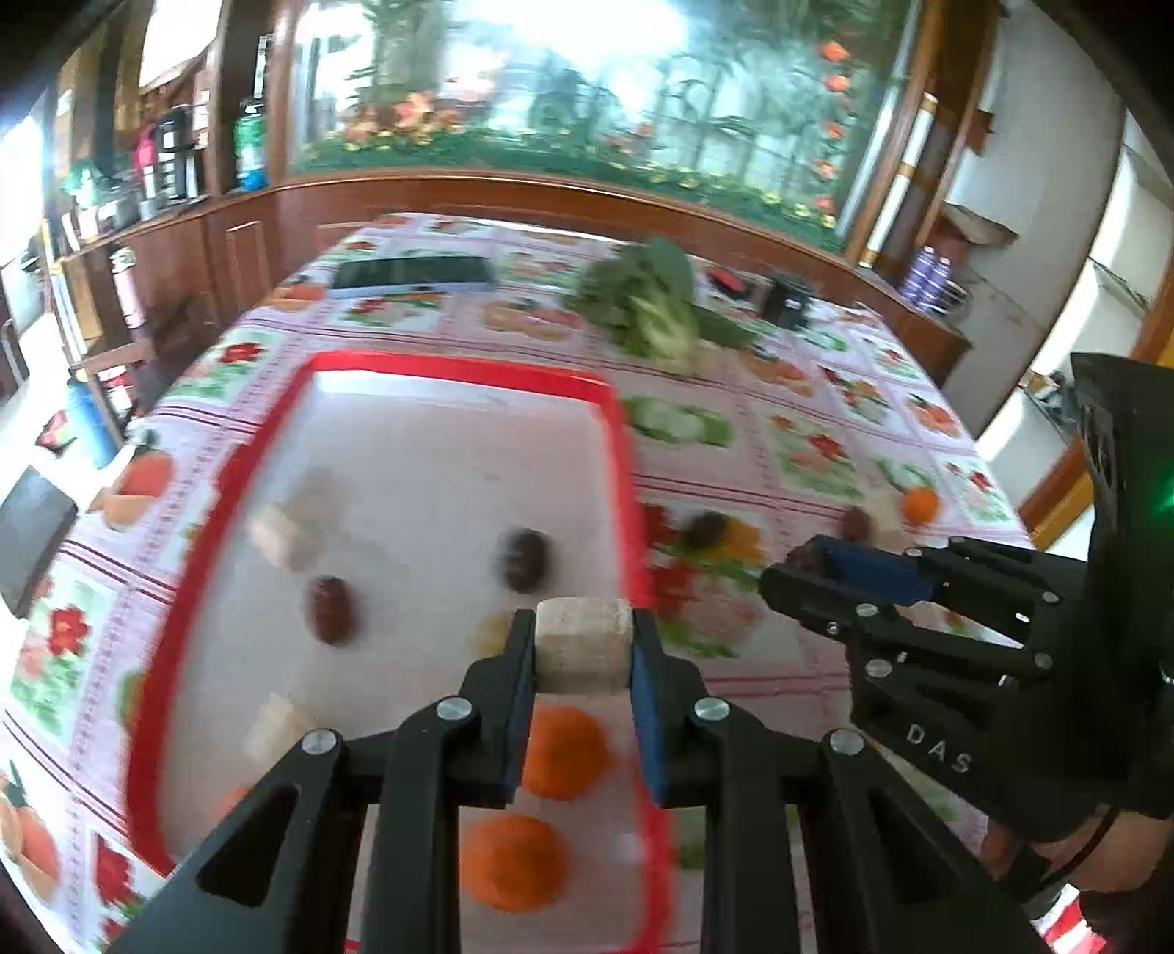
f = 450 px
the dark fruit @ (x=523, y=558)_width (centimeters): 2.2
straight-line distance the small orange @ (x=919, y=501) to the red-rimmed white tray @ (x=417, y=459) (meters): 0.361
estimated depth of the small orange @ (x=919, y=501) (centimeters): 28.4
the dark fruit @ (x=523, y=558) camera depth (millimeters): 188
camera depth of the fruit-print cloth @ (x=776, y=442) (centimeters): 31.6
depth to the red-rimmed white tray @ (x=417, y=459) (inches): 9.3
